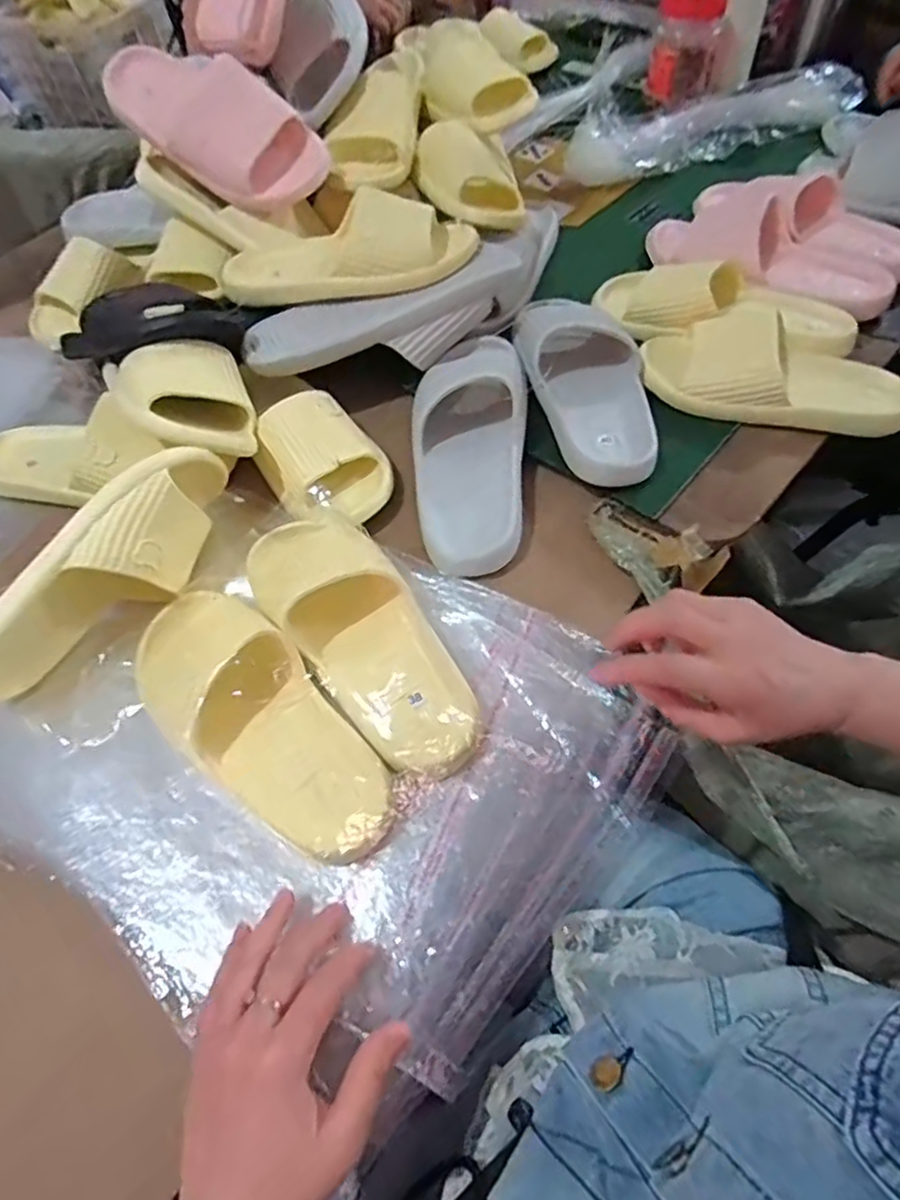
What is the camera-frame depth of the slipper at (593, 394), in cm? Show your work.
Edges: (553, 299), (630, 487)
Physical size across the view ≈ 19.1 cm
Size in the image = √((630 - 553)² + (487 - 299)²) = 203 px
Focal length ≈ 670 px
Depth = focal length · physical size / size in the image = 670 · 19.1 / 203 = 63.0 cm
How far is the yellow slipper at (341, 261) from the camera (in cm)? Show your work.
Edges: (223, 267), (481, 241)
Physical size across the view ≈ 24.8 cm
Size in the image = √((481 - 223)² + (267 - 241)²) = 259 px
Depth = focal length · physical size / size in the image = 670 · 24.8 / 259 = 64.2 cm
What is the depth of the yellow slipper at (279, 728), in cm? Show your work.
Edges: (155, 617), (380, 842)
Physical size across the view ≈ 22.0 cm
Size in the image = √((380 - 155)² + (842 - 617)²) = 318 px
Depth = focal length · physical size / size in the image = 670 · 22.0 / 318 = 46.4 cm
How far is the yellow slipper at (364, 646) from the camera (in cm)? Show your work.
Edges: (277, 527), (466, 763)
Physical size across the view ≈ 22.4 cm
Size in the image = √((466 - 277)² + (763 - 527)²) = 302 px
Depth = focal length · physical size / size in the image = 670 · 22.4 / 302 = 49.7 cm
